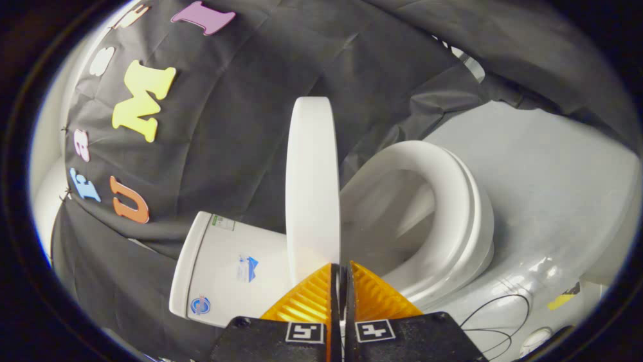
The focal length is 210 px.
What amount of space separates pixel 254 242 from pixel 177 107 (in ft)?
2.486

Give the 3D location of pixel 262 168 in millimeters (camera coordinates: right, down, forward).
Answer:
(-292, -69, 987)

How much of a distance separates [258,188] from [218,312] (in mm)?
801

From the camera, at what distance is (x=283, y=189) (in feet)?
3.552

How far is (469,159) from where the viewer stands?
62.2 cm

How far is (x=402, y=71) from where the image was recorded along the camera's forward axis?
29.35 inches

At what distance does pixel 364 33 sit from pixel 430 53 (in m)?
0.312

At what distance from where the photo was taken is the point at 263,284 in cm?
42.1

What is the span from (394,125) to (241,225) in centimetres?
85.3

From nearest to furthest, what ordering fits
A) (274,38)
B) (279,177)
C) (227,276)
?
(227,276) < (274,38) < (279,177)

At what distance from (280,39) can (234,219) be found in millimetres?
1088

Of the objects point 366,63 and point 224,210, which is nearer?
point 366,63

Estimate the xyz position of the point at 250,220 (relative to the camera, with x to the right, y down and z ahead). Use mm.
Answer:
(-423, 266, 1153)

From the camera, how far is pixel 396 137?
98.2cm

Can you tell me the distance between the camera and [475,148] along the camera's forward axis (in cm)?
61.3

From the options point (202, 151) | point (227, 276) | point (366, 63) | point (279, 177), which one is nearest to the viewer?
point (227, 276)

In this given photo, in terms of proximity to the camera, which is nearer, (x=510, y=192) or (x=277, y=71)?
(x=510, y=192)

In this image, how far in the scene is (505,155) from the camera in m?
0.478

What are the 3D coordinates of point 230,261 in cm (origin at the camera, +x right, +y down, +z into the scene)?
(-22.6, 22.1, 43.3)

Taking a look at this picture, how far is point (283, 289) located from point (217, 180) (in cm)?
74.8

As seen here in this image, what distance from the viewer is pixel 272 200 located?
1.110 meters

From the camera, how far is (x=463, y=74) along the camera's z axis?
688 millimetres

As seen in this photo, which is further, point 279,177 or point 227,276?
point 279,177
